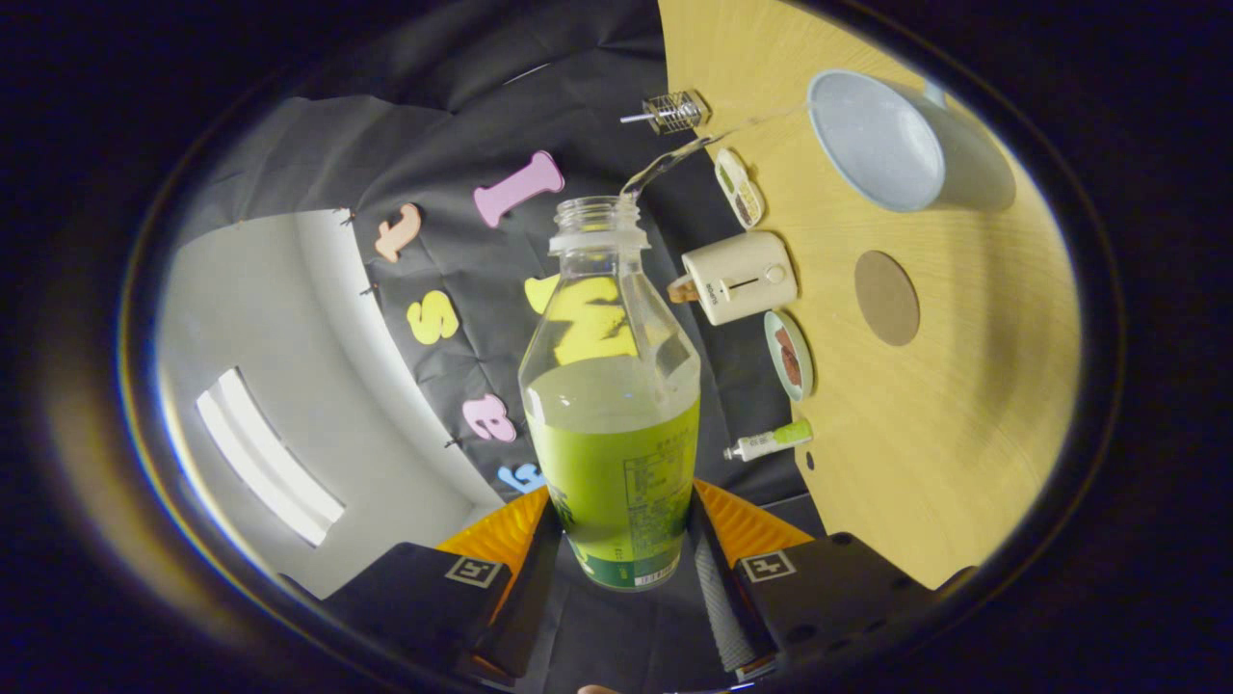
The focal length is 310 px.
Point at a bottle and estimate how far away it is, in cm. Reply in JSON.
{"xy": [610, 372], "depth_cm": 8.3}
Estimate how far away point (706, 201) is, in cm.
62.5
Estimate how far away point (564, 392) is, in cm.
8.3
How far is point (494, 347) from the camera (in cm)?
92.1
